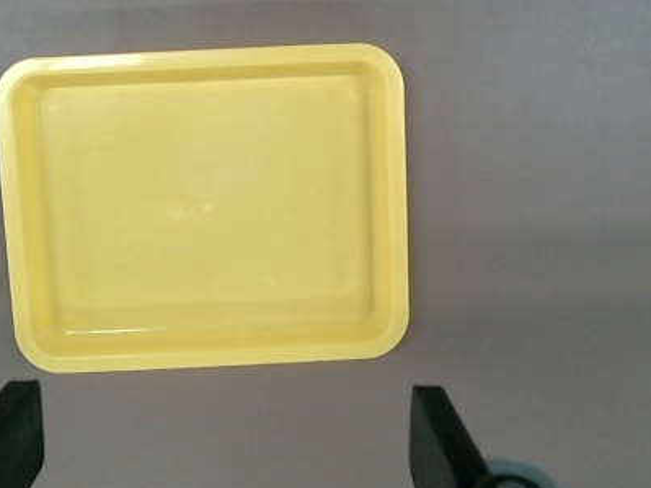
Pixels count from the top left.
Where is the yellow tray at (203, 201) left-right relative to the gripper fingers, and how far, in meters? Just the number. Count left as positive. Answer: +0.05
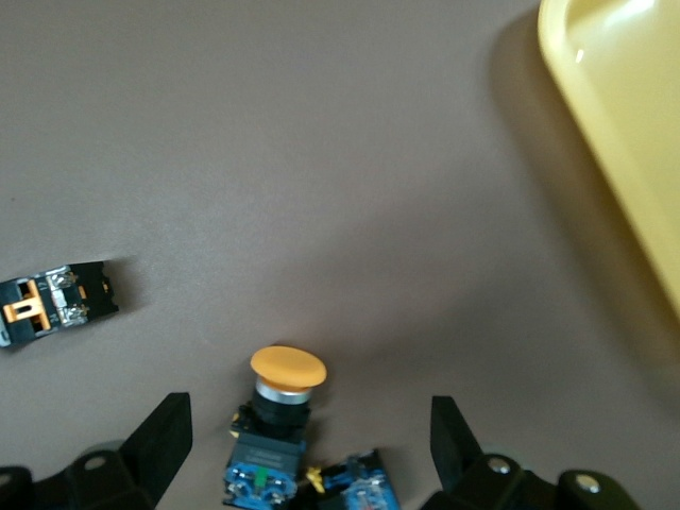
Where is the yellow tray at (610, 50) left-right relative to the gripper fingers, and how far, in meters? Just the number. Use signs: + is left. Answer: -0.16
